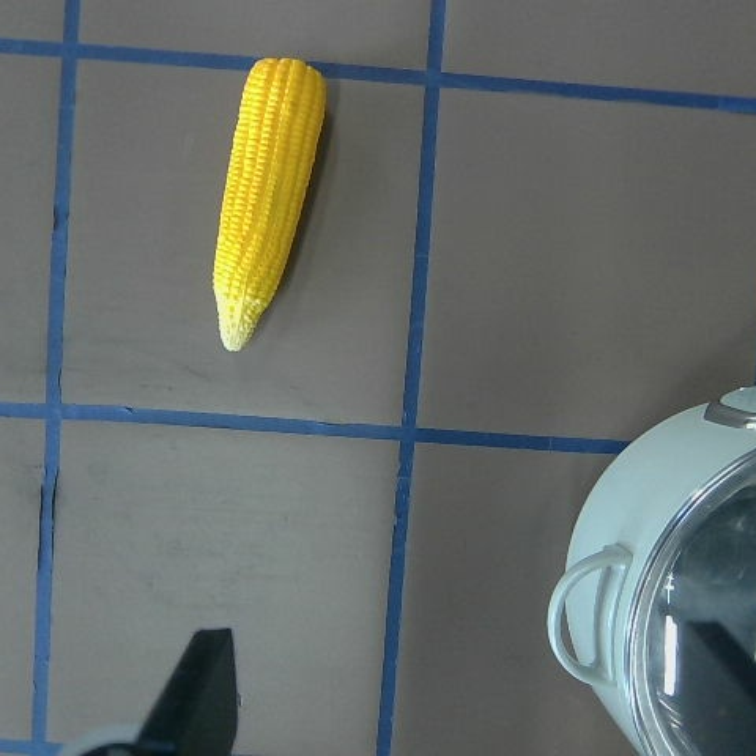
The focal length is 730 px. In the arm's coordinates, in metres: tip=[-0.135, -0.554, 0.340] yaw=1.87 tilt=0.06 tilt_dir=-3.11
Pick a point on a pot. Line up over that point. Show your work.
Pot: pixel (618, 520)
Where the gripper would land: (406, 440)
Offset right in the picture ~ 0.117 m
Offset up in the picture ~ -0.035 m
Picture right, in the arm's axes = (cos(yaw), sin(yaw)) = (cos(1.87), sin(1.87)) = (-0.295, 0.956)
Picture up, in the arm's axes = (-sin(yaw), cos(yaw)) = (-0.956, -0.295)
Move = offset right * picture right + offset up * picture up = 0.117 * (-0.295, 0.956) + (-0.035) * (-0.956, -0.295) = (-0.001, 0.122) m
Target = tip + move = (-0.135, -0.554) + (-0.001, 0.122) = (-0.136, -0.432) m
Distance to move = sqrt((-0.001)**2 + 0.122**2) = 0.122 m
Already lined up (within 0.02 m)? 0.122 >= 0.02, so no
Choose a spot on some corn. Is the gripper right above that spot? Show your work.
Corn: pixel (271, 189)
Where the gripper would land: (406, 440)
Offset right in the picture ~ -0.082 m
Offset up in the picture ~ 0.160 m
Picture right, in the arm's axes = (cos(yaw), sin(yaw)) = (cos(1.87), sin(1.87)) = (-0.295, 0.956)
Picture up, in the arm's axes = (-sin(yaw), cos(yaw)) = (-0.956, -0.295)
Move = offset right * picture right + offset up * picture up = -0.082 * (-0.295, 0.956) + 0.160 * (-0.956, -0.295) = (-0.129, -0.126) m
Target = tip + move = (-0.135, -0.554) + (-0.129, -0.126) = (-0.264, -0.680) m
Distance to move = sqrt((-0.129)**2 + (-0.126)**2) = 0.180 m
Lined up (within 0.02 m)? 0.180 >= 0.02, so no
